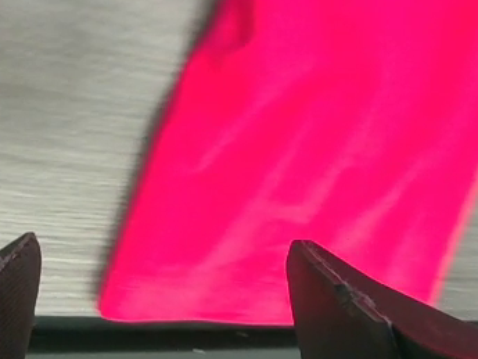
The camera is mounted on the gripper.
> I need to center on the red cloth at 352,83. Shift left or right?
right
> If we only count the gripper's forward direction, how far is the red cloth at 352,83 from the fingertips, in m?
0.121
